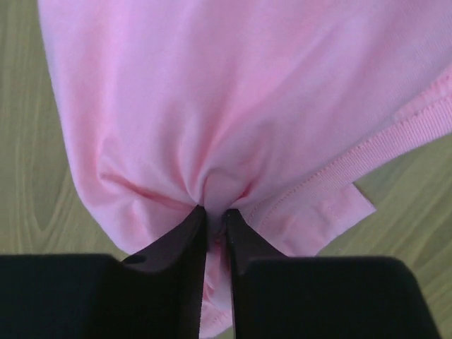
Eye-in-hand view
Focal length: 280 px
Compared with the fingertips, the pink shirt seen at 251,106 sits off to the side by 17 mm right.
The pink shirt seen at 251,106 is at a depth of 126 mm.
